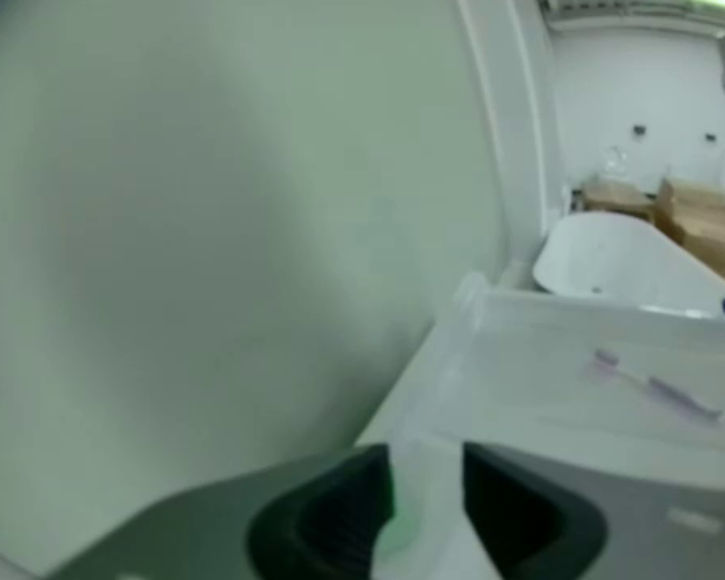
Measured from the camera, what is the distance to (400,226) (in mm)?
453

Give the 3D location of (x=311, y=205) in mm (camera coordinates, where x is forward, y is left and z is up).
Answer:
(331, 69, 113)

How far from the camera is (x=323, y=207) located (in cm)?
34.2

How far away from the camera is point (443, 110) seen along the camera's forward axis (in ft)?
1.772

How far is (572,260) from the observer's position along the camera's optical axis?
104.2cm

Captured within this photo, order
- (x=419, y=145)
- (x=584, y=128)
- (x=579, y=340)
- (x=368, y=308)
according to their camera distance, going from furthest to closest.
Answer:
(x=584, y=128) > (x=419, y=145) > (x=368, y=308) > (x=579, y=340)

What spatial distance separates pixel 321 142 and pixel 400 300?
0.964 ft

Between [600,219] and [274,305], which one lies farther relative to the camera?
[600,219]

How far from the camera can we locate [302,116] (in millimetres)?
307

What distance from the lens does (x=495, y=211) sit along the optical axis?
836 millimetres

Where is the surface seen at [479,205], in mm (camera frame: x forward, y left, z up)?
(719, -363, 286)

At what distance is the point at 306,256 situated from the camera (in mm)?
331

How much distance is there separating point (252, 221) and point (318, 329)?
16.2cm

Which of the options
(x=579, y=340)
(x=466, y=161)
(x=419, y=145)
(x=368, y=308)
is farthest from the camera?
(x=466, y=161)

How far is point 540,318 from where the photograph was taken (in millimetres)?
302

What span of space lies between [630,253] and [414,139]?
1.331m

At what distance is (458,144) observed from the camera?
1.971ft

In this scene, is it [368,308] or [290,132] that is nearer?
[290,132]

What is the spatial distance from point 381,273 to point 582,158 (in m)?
3.797

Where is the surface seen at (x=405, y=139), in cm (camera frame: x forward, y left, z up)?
(44.9, -7.1, 29.9)

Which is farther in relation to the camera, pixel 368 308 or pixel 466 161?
pixel 466 161

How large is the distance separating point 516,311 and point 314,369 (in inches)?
12.58

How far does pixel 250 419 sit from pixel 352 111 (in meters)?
0.460
